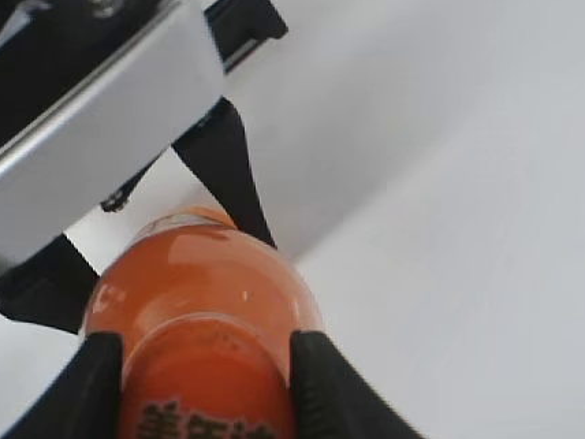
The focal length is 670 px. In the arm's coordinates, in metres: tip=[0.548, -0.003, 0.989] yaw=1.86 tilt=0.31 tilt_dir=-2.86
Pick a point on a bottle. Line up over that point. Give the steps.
Bottle: pixel (204, 302)
Going straight down, the gripper lands at: (208, 384)
Error right in the picture ≈ -0.001 m
Error up in the picture ≈ 0.012 m
Picture right, in the arm's axes = (cos(yaw), sin(yaw)) = (cos(1.86), sin(1.86)) = (-0.285, 0.958)
Picture up, in the arm's axes = (-sin(yaw), cos(yaw)) = (-0.958, -0.285)
Move = error right * picture right + error up * picture up = -0.001 * (-0.285, 0.958) + 0.012 * (-0.958, -0.285) = (-0.011, -0.004) m
Target = tip + move = (0.548, -0.003) + (-0.011, -0.004) = (0.537, -0.007) m
Length of the move = sqrt((-0.011)^2 + (-0.004)^2) = 0.012 m
Already lined up (within 0.02 m)? 0.012 < 0.02, so yes
